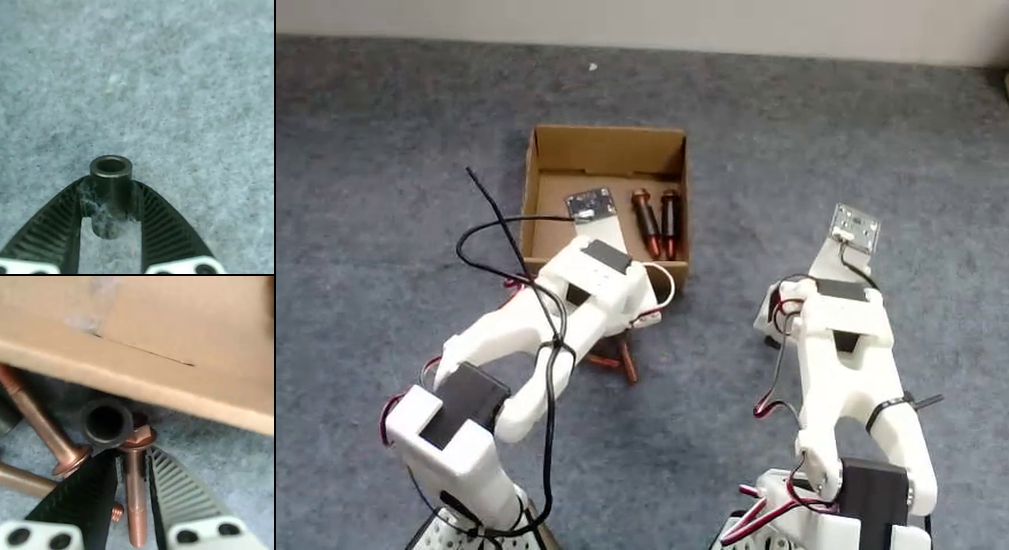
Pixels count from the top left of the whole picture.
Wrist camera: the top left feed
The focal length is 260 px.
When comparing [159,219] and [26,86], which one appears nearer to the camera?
[159,219]

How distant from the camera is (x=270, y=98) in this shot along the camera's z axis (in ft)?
0.404

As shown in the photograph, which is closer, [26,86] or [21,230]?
[21,230]

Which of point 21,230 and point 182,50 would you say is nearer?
point 21,230

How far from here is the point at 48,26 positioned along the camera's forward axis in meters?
0.121

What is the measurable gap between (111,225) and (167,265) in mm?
41

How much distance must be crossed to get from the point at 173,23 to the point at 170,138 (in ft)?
0.176

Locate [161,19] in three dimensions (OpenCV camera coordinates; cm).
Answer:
(1.1, -5.4, 11.9)

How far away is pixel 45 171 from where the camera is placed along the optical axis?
135mm

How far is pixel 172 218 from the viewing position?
9.7cm

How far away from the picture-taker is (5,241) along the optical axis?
0.145 m

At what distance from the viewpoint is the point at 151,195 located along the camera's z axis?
0.112 metres

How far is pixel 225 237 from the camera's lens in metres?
0.139

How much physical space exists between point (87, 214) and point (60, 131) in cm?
4.6

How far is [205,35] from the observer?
119 mm

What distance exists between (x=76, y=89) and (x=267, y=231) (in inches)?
4.81

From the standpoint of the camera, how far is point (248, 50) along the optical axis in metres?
0.120

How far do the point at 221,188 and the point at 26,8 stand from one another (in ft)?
0.424

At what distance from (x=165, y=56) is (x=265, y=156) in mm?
69

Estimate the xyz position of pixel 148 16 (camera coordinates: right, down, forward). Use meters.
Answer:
(0.005, -0.055, 0.119)

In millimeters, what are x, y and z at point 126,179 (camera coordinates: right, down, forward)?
(-4, 17, 105)
